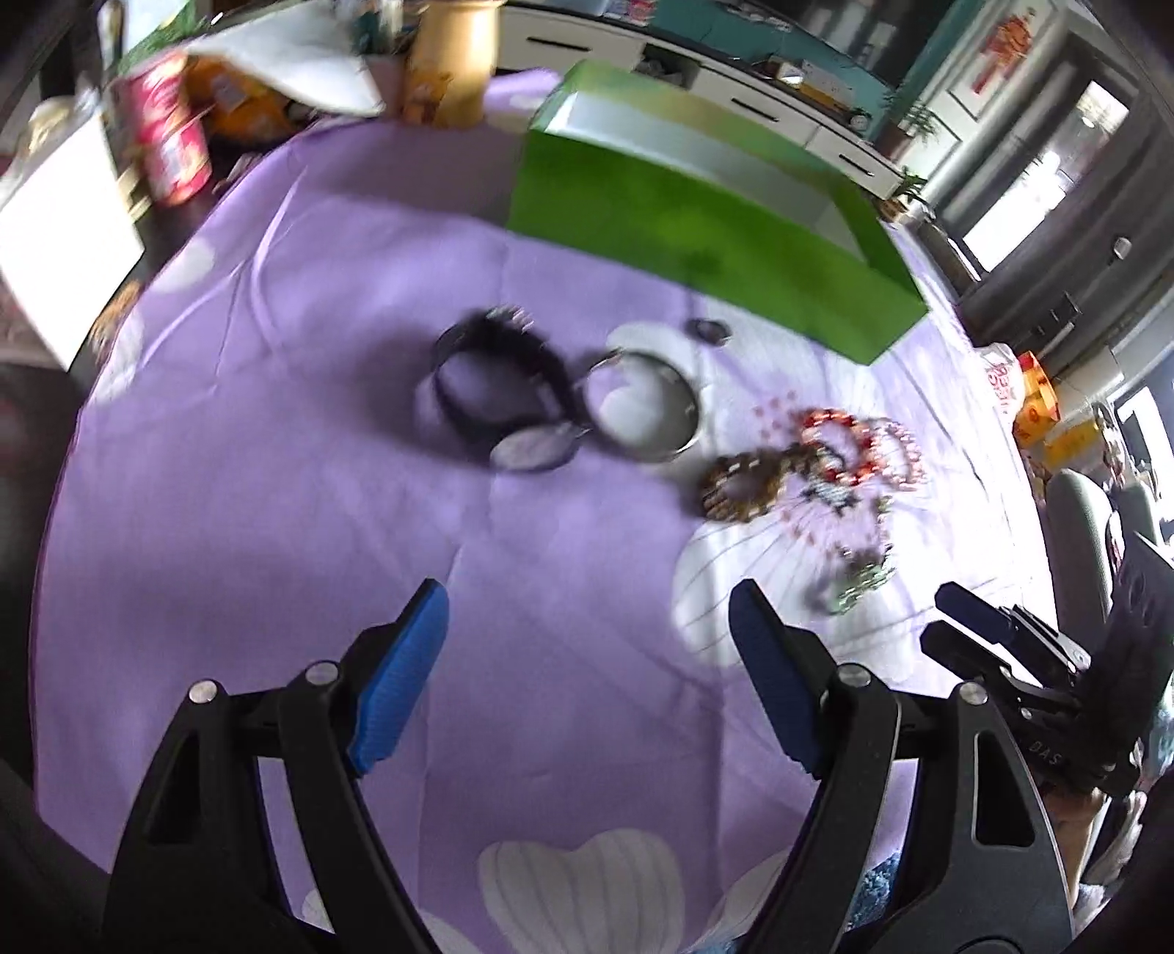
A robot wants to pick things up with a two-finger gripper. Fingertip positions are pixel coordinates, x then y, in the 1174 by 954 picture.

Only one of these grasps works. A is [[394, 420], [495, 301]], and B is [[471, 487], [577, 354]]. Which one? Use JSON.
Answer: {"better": "B", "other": "slips"}

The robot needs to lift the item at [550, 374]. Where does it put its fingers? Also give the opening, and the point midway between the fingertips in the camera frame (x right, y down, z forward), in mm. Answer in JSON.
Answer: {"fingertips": [[451, 470], [555, 340]], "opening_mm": 80, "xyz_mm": [-33, -28, 182]}

